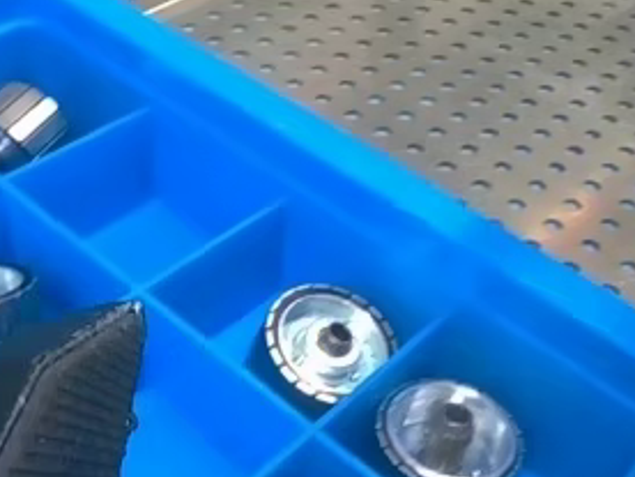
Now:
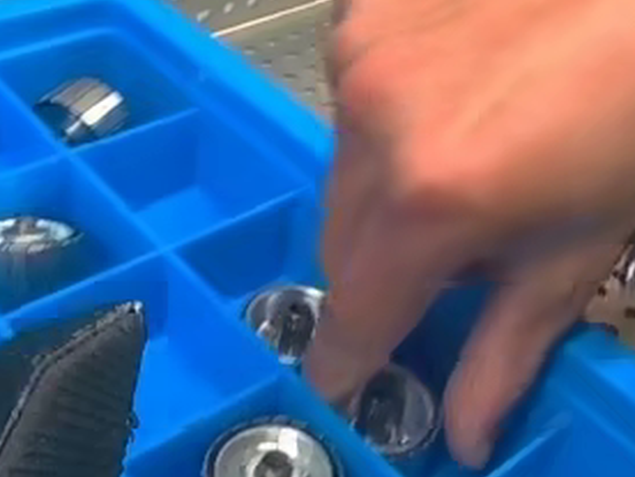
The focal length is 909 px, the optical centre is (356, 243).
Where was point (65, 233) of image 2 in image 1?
[14, 281]
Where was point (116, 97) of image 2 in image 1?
[49, 104]
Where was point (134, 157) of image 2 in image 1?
[81, 176]
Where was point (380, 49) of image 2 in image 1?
moved
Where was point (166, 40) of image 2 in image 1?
[102, 28]
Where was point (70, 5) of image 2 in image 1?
out of view
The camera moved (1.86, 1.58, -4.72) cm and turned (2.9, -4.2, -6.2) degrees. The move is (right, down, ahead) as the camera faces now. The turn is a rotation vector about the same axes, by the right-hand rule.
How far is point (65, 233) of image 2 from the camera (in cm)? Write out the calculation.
Same point in image 1: (14, 281)
Lens distortion: small
With the camera's turn undone = (14, 281) rotated by (-2.9, 4.2, 6.2) degrees = (83, 293)
Disparity in y = 293 - 233 = 60 px
Pixels from centre = 293 - 243 = 50 px
Depth = (focal length * move down - pixels from centre * move ahead) / disparity = (909 * 1.58 - 50 * (-4.72)) / 60 = (1436.22 - (-236)) / 60 = 1672.22 / 60 = 27.9 cm
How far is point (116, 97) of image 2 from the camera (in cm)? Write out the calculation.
Same point in image 1: (49, 104)
Lens distortion: small
With the camera's turn undone = (49, 104) rotated by (-2.9, 4.2, 6.2) degrees = (137, 125)
Disparity in y = 125 - 97 = 28 px
Pixels from centre = 125 - 243 = -118 px
Depth = (focal length * move down - pixels from centre * move ahead) / disparity = (909 * 1.58 - (-118) * (-4.72)) / 28 = (1436.22 - 556.96) / 28 = 879.26 / 28 = 31.4 cm
